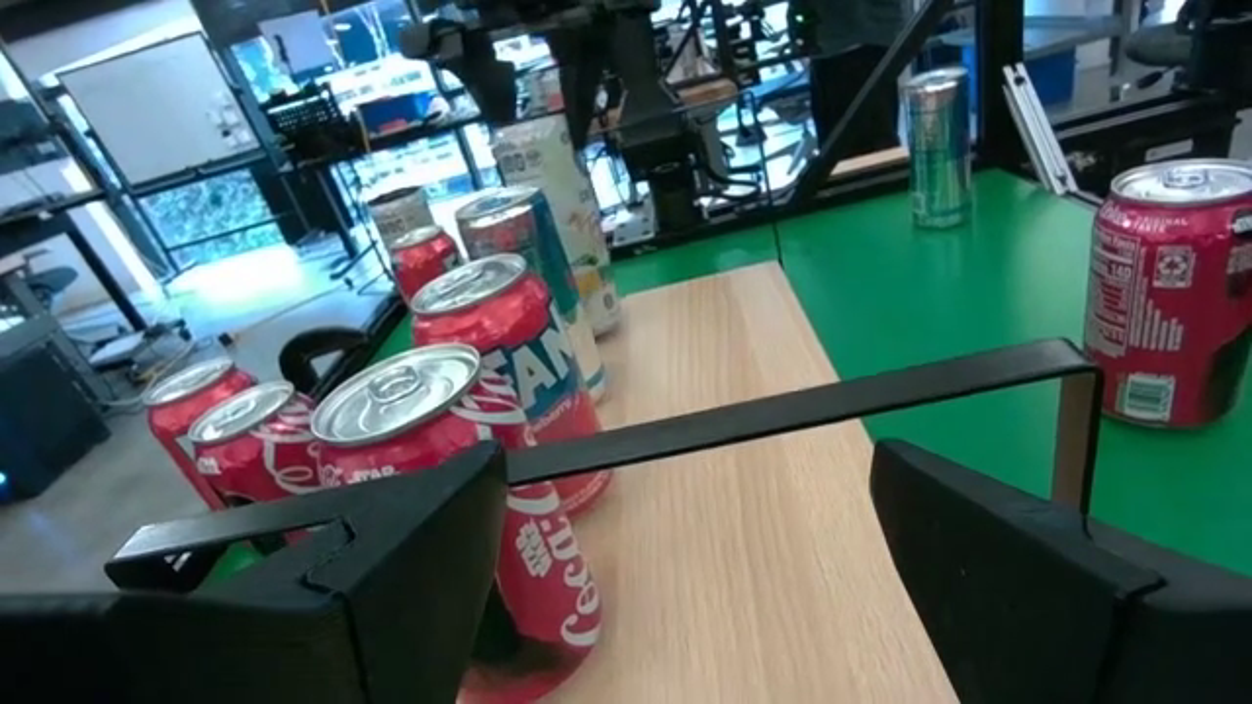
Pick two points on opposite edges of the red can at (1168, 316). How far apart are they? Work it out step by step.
Real size ~ 13.0 cm
Edges: (1168, 163), (1168, 425)
Apparent size = 425 - 163 = 262 px
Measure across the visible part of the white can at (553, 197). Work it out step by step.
Real size ~ 15.7 cm
Edges: (524, 123), (607, 330)
Apparent size = sqrt((607 - 524)**2 + (330 - 123)**2) = 223 px
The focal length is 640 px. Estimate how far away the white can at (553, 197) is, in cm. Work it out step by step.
Depth = focal length * real size / apparent size = 640 * 15.7 / 223 = 45.1 cm
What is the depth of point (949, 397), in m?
0.113
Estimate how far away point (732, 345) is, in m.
0.424
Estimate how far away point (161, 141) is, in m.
3.496
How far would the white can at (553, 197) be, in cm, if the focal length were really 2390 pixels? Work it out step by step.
Depth = focal length * real size / apparent size = 2390 * 15.7 / 223 = 168.3 cm
